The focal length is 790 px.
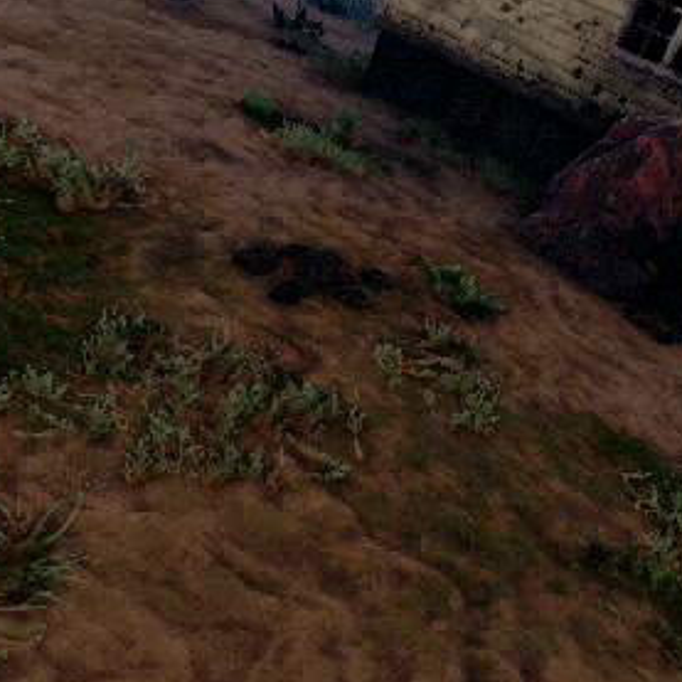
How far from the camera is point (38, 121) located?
5.05 meters

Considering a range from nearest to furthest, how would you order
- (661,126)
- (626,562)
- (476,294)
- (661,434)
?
(626,562) → (661,434) → (476,294) → (661,126)

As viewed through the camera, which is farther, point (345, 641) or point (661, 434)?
point (661, 434)

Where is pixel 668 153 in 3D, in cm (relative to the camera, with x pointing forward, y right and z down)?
(615, 274, -157)

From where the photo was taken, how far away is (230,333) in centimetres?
350

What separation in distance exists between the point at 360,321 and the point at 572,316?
6.93 ft

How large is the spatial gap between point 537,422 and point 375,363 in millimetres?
851

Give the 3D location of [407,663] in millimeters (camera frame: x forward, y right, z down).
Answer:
(2208, 198, 876)

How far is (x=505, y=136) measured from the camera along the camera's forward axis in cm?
1036

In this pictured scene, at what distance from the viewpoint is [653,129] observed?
21.1 ft

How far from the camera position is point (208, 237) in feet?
14.3

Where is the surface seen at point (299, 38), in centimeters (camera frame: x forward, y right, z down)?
(1333, -63, -513)

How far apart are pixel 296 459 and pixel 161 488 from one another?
534 millimetres

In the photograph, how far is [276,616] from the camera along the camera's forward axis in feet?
7.26

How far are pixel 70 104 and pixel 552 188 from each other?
433cm

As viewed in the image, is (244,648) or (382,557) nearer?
(244,648)

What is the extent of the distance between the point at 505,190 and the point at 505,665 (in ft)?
23.0

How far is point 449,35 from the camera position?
10.4m

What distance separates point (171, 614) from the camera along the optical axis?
2141 millimetres

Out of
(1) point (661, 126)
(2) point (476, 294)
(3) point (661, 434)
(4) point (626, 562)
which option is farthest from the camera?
(1) point (661, 126)

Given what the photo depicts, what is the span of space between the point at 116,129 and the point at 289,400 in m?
3.20

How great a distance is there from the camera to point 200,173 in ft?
17.4

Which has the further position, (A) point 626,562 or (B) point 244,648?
(A) point 626,562
